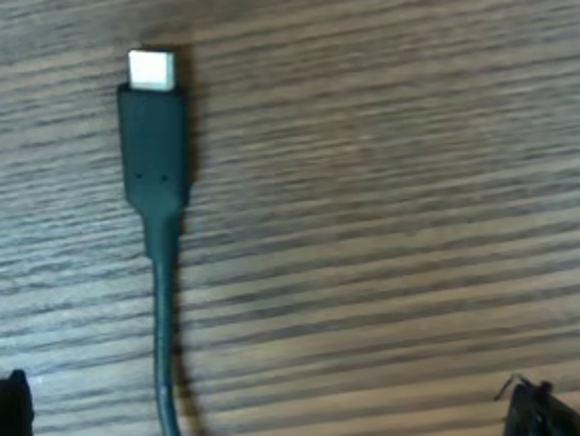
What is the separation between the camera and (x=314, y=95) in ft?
0.381

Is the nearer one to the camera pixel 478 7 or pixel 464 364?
pixel 478 7

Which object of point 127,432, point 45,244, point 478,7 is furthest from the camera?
point 127,432

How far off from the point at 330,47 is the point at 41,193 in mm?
63

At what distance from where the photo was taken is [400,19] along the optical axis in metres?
0.109

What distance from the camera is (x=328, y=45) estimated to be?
0.112 metres

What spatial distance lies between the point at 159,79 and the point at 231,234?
0.036m

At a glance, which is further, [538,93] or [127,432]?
[127,432]

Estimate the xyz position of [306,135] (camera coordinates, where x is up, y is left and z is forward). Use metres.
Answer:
(0.015, -0.003, 0.120)

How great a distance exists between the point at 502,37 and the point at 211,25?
0.164 ft

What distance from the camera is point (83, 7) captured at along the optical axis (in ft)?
0.354

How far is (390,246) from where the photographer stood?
0.433 ft

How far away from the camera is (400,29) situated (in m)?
0.110

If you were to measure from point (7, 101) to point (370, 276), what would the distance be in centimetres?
7.8

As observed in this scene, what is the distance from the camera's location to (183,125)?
11.3 centimetres

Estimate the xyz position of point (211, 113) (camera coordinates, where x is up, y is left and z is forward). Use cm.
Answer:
(1.9, 1.4, 11.8)

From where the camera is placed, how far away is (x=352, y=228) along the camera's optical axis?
0.130 m

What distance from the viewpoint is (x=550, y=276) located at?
0.445 feet

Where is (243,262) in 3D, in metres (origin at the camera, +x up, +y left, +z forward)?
(-0.009, 0.010, 0.134)

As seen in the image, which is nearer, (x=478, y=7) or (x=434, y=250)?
(x=478, y=7)

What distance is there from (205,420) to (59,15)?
0.317 feet

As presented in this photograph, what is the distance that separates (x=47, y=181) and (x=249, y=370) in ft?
0.199

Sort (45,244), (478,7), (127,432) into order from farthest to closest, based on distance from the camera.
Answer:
(127,432) → (45,244) → (478,7)
